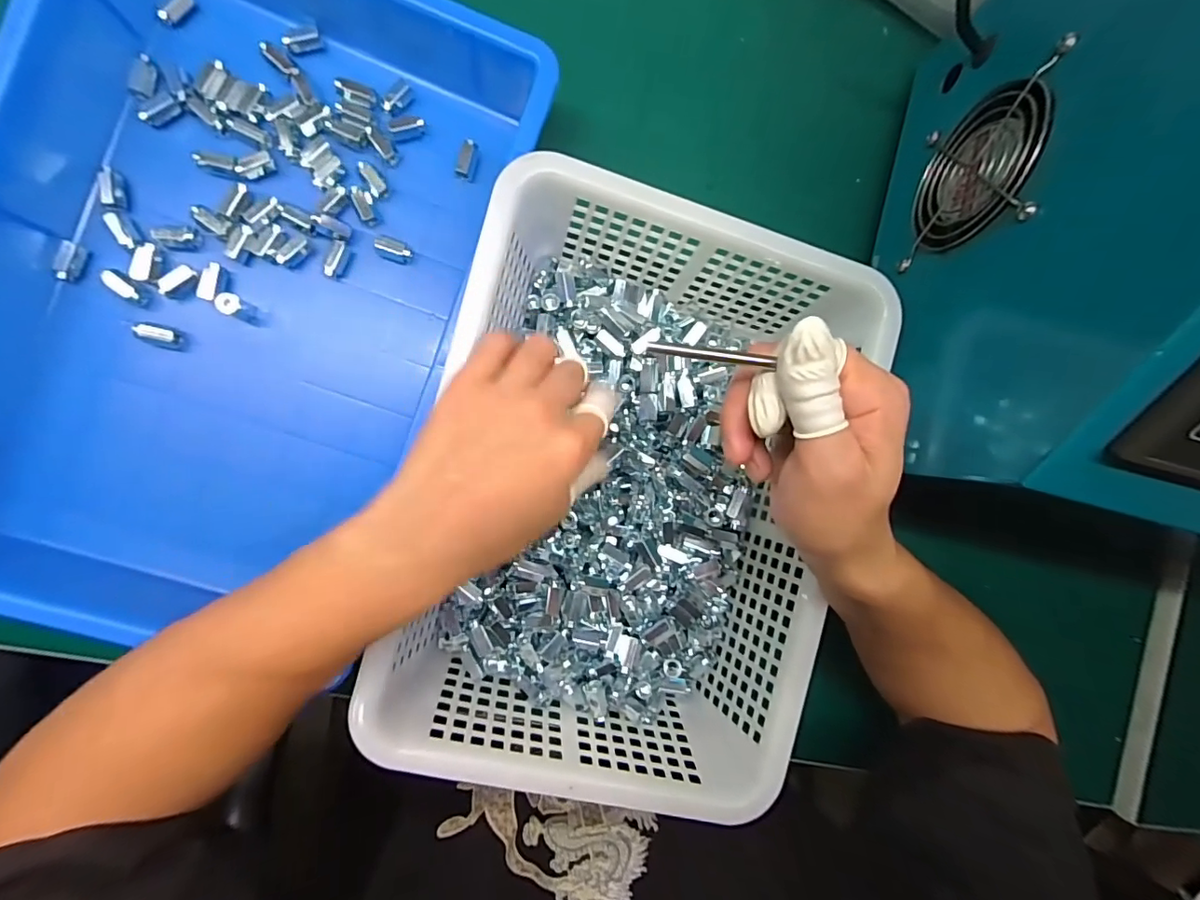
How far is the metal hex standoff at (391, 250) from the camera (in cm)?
32.8
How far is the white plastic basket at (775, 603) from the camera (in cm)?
31.9
